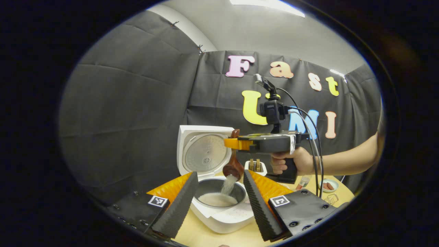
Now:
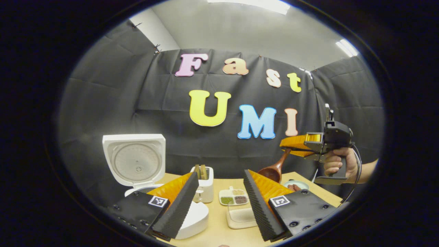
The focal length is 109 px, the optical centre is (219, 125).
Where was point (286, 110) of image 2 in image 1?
[326, 113]
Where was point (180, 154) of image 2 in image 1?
hidden
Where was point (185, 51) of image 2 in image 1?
[231, 53]
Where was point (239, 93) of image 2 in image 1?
[287, 95]
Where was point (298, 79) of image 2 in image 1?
[335, 83]
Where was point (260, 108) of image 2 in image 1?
[305, 110]
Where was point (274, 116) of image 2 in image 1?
[317, 118]
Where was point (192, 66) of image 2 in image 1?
[241, 68]
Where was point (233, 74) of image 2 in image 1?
[280, 77]
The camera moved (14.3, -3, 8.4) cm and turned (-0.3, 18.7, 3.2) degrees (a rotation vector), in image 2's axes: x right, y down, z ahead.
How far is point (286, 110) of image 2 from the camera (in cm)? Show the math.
In image 1: (326, 113)
Lens distortion: too large to triangulate
Estimated depth ≈ 97.6 cm
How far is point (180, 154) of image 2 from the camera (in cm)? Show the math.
In image 1: hidden, so can't triangulate
Estimated depth ≈ 91.4 cm
